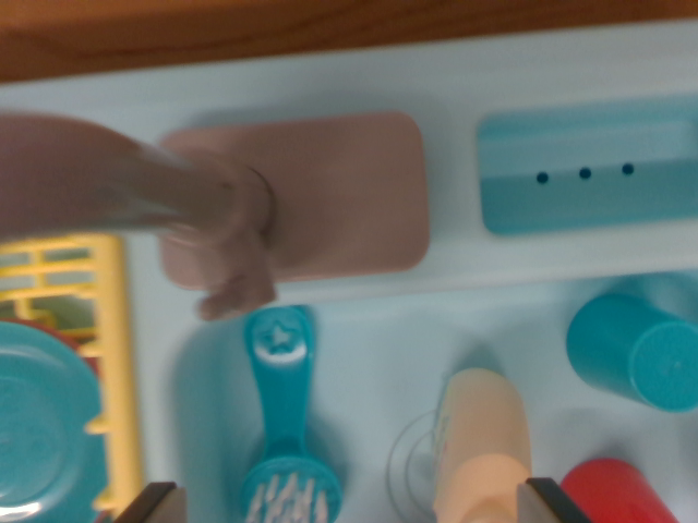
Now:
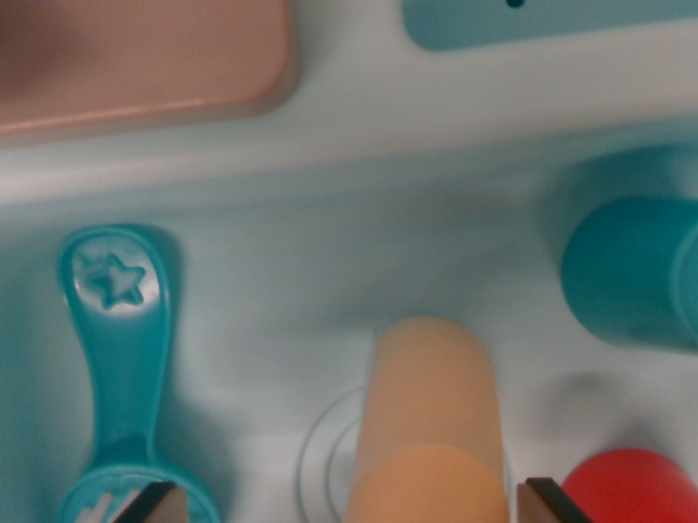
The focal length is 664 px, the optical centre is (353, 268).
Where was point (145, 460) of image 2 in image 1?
[299, 454]
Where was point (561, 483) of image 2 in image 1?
[559, 480]
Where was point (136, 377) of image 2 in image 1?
[290, 400]
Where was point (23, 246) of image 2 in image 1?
[231, 318]
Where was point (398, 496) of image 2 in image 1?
[475, 482]
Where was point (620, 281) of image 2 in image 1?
[603, 357]
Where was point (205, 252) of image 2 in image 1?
[334, 319]
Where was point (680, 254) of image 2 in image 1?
[636, 350]
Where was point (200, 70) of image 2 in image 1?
[379, 255]
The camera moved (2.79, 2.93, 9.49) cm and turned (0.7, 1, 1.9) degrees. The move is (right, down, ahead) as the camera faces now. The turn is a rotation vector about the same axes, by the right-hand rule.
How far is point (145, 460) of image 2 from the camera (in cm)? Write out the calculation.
Match in image 1: (299, 454)
Lens distortion: small
Without the rotation = (299, 454) rotated by (-0.7, -1, -1.9) degrees = (293, 465)
Shift in x = 293 - 145 = 148 px
Pixels from centre = 293 - 353 = -60 px
Depth = (focal length × move right - pixels from centre × move ahead) / shift = (664 × 2.79 - (-60) × 9.49) / 148 = (1852.56 - (-569.4)) / 148 = 2421.96 / 148 = 16.4 cm
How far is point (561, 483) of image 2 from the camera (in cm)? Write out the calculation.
Match in image 1: (559, 480)
Lens distortion: small
Without the rotation = (559, 480) rotated by (-0.7, -1, -1.9) degrees = (554, 481)
Shift in x = 554 - 561 = -7 px, too small to triangulate
Depth by eye ≈ 18.3 cm
